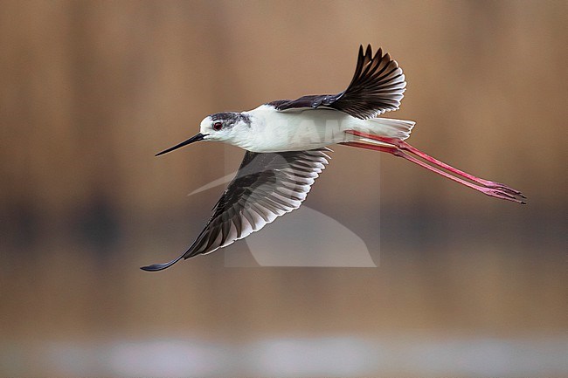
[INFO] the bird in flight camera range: 1.8 metres
